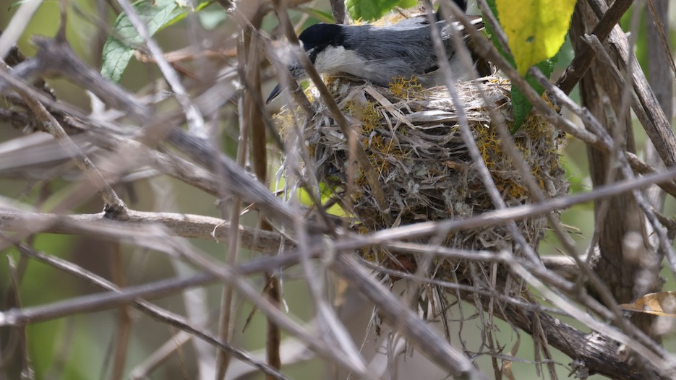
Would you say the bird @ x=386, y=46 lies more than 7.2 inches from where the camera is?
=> Yes
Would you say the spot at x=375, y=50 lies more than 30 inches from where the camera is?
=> No
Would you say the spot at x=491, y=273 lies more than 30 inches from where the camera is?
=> No
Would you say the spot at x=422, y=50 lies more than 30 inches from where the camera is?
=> No
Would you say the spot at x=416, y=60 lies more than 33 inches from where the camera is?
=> No
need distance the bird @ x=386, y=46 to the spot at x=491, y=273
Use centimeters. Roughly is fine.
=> 11 centimeters
